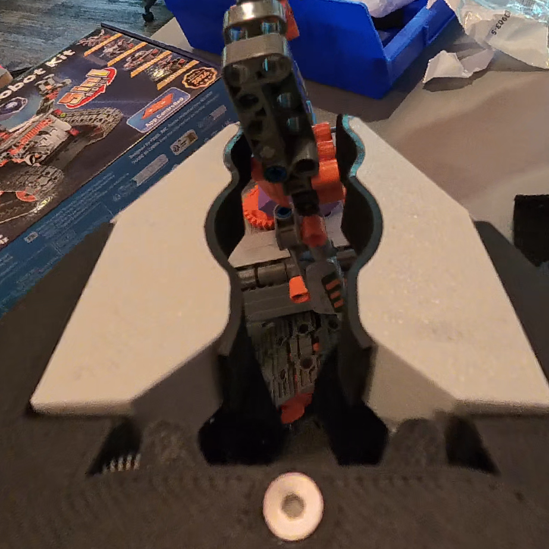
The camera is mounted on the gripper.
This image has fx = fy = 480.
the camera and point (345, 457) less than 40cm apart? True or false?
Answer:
true
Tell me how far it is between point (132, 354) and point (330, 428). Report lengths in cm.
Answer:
21cm
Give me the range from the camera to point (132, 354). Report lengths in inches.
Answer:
3in
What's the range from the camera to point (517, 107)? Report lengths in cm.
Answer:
37cm
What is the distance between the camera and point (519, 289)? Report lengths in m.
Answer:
0.08m
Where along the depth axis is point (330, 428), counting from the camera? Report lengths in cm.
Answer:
26cm
